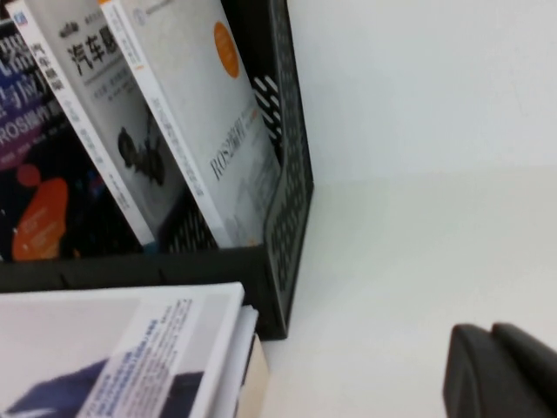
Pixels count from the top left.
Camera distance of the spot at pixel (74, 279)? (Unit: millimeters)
409 millimeters
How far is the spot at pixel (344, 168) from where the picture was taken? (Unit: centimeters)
59.8 centimeters
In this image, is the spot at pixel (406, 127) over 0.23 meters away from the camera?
yes
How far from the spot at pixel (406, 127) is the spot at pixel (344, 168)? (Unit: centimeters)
8.2 centimeters
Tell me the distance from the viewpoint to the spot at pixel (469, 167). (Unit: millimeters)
578 millimeters
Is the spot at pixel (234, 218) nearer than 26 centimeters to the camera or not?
no
